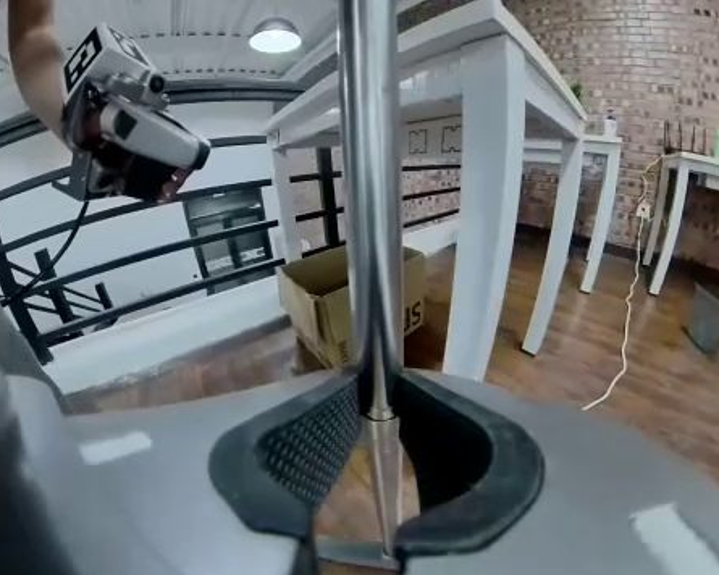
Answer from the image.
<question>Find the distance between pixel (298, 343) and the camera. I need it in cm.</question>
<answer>Looks like 88.5 centimeters.</answer>
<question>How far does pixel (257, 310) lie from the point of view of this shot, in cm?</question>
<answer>About 99.2 centimeters from the camera.</answer>
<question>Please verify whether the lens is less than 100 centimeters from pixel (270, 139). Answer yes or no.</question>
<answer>yes</answer>
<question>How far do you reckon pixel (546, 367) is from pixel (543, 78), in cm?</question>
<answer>About 74.8 centimeters apart.</answer>
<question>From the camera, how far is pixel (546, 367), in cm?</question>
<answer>Looks like 61.8 centimeters.</answer>
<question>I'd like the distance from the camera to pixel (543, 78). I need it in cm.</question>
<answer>18.9 centimeters from the camera.</answer>
